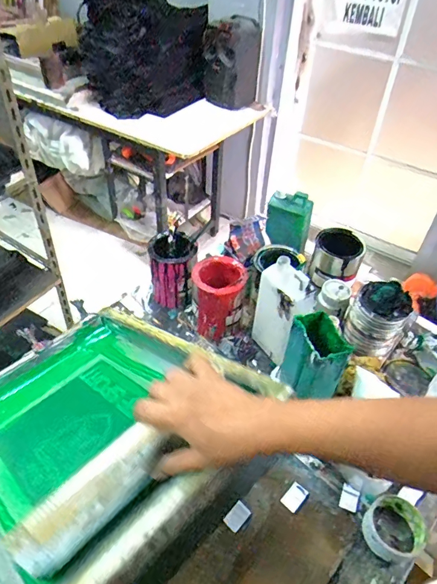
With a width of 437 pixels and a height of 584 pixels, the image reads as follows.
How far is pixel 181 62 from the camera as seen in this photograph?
1.942m

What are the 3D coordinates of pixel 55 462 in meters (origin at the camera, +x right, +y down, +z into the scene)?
(-0.237, 0.247, 0.594)

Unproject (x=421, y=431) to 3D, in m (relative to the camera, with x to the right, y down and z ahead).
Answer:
(0.205, 0.141, 0.414)

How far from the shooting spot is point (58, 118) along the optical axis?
2072 mm

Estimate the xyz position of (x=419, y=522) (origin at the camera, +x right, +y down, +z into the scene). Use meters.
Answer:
(0.315, 0.360, 0.643)

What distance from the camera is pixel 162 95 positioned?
2.061 meters

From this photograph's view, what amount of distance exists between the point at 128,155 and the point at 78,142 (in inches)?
13.68

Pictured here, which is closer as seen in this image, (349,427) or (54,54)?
(349,427)

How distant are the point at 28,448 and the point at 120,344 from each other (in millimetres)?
242

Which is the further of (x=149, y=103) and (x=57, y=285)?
(x=149, y=103)

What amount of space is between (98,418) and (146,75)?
73.75 inches

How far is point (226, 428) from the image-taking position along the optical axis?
0.420m

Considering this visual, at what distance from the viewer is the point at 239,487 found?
2.214 feet

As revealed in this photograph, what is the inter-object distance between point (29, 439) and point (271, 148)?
2014 millimetres

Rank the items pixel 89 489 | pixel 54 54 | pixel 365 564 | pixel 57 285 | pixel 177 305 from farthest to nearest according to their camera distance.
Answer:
1. pixel 54 54
2. pixel 57 285
3. pixel 177 305
4. pixel 365 564
5. pixel 89 489

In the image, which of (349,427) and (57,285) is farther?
(57,285)

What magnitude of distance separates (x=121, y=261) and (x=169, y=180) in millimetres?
712

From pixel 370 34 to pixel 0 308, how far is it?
6.326ft

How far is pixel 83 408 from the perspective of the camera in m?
0.686

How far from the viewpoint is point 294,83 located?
207.2 centimetres

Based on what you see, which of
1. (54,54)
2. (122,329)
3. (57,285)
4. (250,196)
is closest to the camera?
(122,329)

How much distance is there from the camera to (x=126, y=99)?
2.172 m

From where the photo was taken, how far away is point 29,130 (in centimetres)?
219.3
